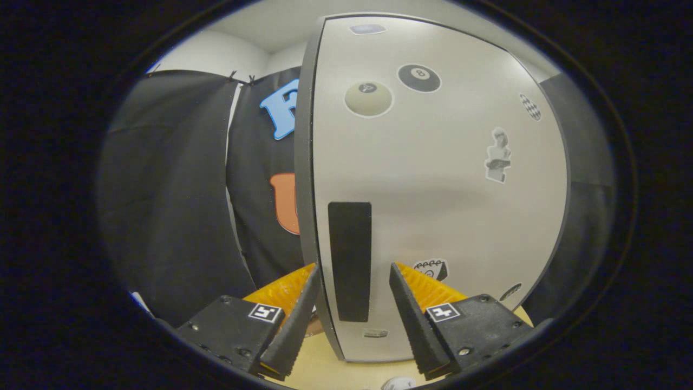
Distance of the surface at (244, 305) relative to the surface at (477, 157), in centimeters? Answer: About 22.3 cm.
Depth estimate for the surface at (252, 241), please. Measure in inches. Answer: Maybe 35.6 in.
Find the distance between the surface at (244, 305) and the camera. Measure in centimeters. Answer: That's 6.4 cm.
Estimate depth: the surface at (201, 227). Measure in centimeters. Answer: The surface at (201, 227) sits about 71.9 cm away.
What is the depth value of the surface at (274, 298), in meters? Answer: About 0.087 m from the camera.
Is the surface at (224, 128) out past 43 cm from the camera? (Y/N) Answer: Y
